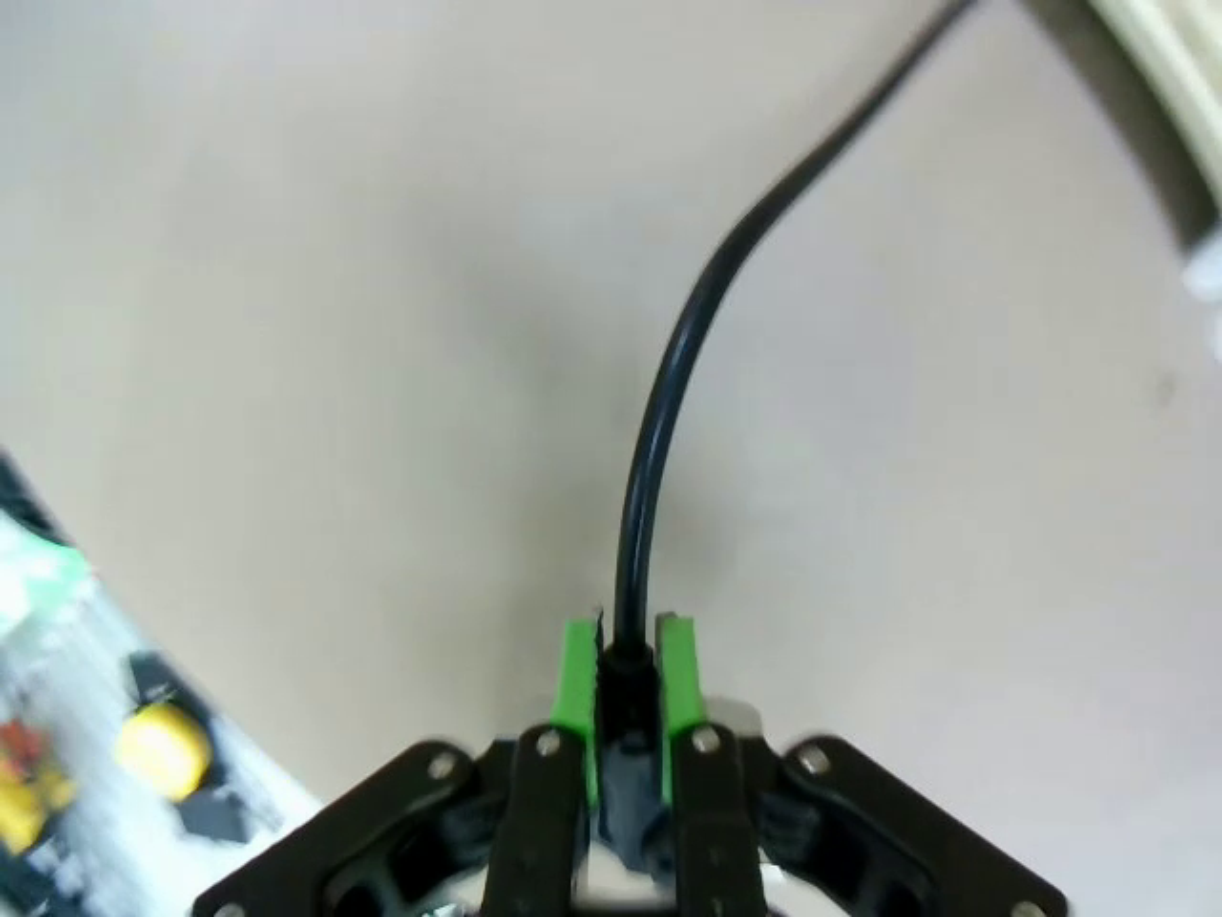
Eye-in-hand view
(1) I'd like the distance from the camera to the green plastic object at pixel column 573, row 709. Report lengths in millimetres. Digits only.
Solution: 113
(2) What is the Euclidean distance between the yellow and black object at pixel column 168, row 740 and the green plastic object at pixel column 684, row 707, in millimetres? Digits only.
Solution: 402
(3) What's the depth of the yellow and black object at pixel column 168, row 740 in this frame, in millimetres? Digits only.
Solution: 356
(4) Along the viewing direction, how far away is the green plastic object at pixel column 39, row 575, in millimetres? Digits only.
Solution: 347
